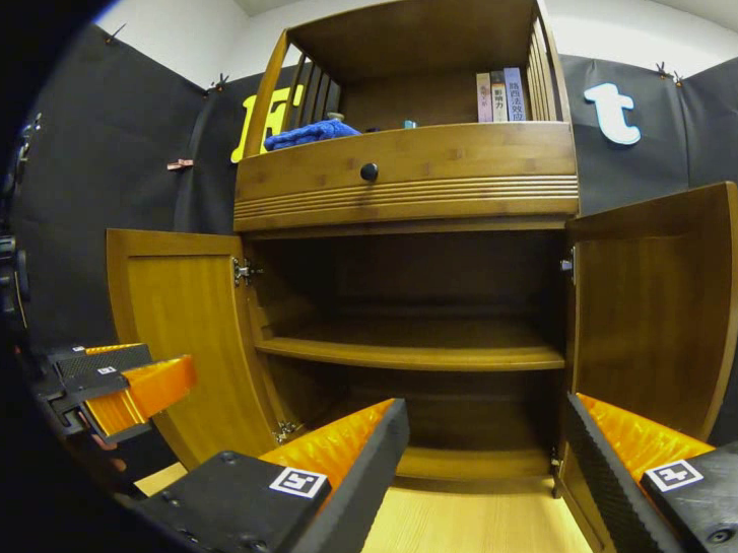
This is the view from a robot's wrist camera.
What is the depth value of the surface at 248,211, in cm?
About 54.2 cm
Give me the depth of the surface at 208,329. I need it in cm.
About 48.6 cm
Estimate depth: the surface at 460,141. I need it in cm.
About 40.6 cm
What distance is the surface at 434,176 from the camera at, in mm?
About 420 mm
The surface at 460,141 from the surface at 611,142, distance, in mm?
About 854 mm
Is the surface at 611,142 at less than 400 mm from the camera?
No
